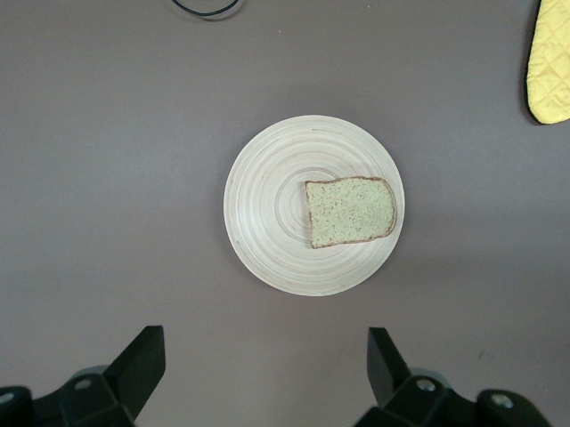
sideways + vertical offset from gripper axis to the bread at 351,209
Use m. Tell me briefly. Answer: It's 0.115 m right and 0.039 m up.
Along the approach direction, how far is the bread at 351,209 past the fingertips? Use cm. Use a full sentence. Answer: The bread at 351,209 lies ahead of the gripper tips, along the gripper axis, by 41.5 cm.
